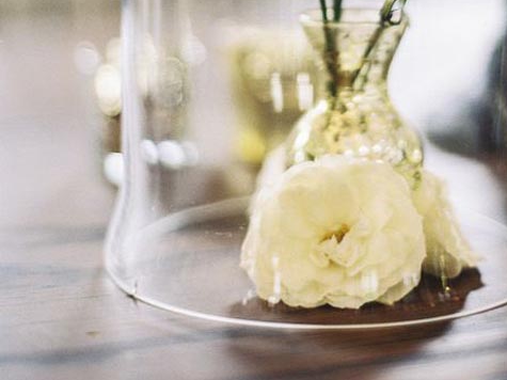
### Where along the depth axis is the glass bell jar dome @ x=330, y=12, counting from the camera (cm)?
77.7 cm

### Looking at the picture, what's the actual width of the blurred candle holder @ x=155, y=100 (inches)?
2.3 in

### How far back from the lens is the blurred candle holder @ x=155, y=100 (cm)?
82.5 cm

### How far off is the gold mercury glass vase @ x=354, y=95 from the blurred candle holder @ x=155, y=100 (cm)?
10.5 cm

